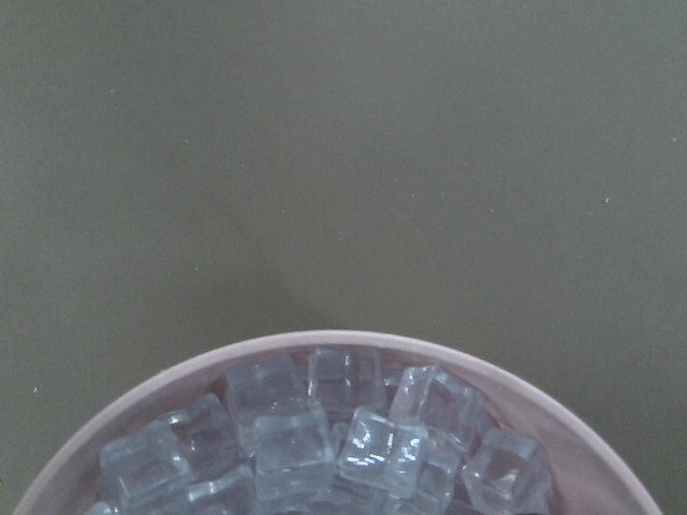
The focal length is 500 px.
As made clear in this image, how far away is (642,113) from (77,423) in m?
0.296

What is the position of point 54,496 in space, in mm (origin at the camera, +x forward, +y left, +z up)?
(141, 82, -67)

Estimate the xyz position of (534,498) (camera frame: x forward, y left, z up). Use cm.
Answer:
(16.9, -6.5, -8.1)

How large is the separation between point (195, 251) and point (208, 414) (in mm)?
87

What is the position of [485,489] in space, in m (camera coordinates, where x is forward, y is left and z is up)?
(0.169, -0.048, -0.078)

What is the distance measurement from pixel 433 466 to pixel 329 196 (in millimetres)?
122

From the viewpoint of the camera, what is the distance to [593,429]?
0.734 ft

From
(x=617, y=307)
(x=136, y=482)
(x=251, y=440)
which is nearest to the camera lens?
(x=136, y=482)

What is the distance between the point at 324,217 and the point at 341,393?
0.092 metres

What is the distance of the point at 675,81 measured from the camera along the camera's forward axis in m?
0.227

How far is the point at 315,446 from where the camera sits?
16.5 centimetres

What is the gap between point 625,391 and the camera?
8.82 inches

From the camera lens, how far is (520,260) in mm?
226

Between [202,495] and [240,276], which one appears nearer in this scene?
[202,495]

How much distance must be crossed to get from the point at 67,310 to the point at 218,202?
87mm

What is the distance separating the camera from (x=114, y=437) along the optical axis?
148 mm

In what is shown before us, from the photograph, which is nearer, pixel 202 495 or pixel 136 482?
pixel 136 482

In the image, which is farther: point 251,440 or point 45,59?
point 45,59

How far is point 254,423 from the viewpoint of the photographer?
162 millimetres

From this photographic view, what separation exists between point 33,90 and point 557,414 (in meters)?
0.281

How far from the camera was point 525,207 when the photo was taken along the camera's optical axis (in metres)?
0.227

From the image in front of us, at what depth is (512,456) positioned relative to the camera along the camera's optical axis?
0.168 metres

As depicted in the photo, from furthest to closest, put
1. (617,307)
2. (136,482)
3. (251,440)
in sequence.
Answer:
(617,307)
(251,440)
(136,482)
